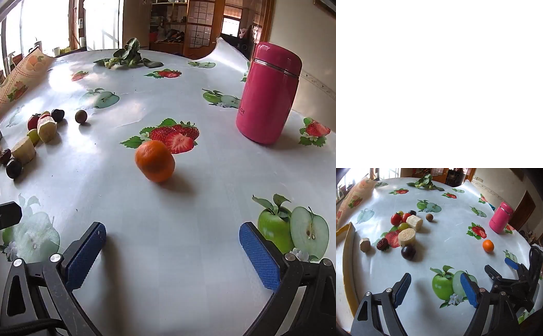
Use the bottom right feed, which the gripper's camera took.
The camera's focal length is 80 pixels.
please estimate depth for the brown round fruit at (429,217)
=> Around 21.0 cm.
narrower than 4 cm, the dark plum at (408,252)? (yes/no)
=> Yes.
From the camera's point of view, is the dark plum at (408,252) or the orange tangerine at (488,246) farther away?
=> The orange tangerine.
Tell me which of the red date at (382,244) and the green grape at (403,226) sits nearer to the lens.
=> The red date.
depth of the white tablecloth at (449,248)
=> Around 17.7 cm.
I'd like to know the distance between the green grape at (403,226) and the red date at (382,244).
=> Around 6.4 cm.
